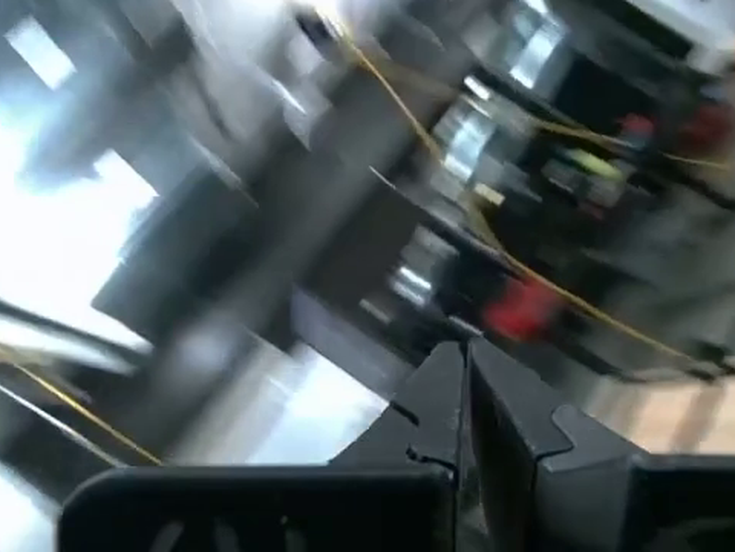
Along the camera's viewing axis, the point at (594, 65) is 3.0 m out.
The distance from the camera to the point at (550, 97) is 3.0 m.
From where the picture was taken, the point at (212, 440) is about 3.3 m away.
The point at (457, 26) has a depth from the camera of 3.2 m.
